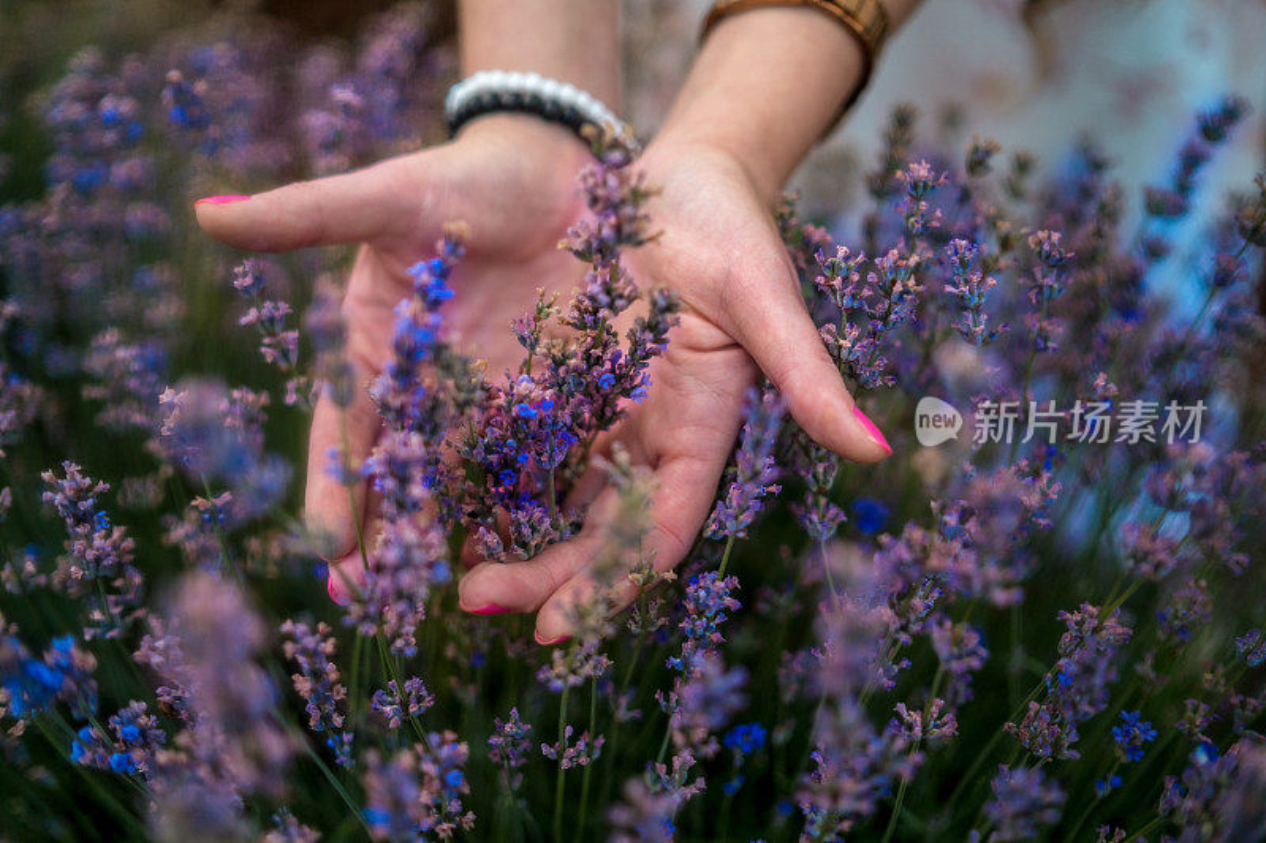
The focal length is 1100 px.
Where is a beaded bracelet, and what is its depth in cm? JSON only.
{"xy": [527, 102], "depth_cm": 38.2}
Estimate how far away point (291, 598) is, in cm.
34.0
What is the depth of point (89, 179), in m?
0.426
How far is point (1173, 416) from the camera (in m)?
0.320
